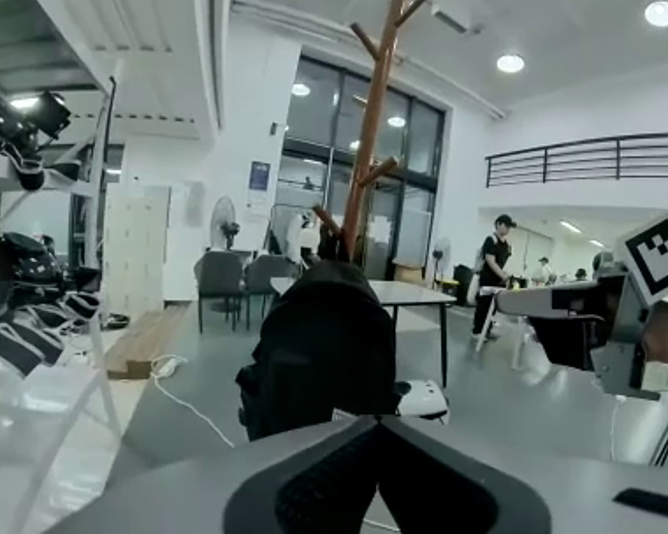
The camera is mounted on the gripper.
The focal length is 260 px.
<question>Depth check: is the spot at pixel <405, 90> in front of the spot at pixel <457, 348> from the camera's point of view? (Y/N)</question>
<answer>N</answer>
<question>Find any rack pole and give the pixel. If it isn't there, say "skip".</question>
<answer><371, 125></answer>
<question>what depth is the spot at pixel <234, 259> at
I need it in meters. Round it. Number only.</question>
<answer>2.5</answer>
